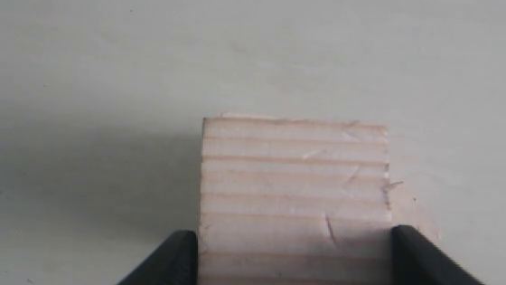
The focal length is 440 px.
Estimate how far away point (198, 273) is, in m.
0.105
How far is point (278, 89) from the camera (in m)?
0.317
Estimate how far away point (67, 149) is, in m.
0.308
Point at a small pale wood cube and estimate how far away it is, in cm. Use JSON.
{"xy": [295, 223], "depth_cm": 10.8}
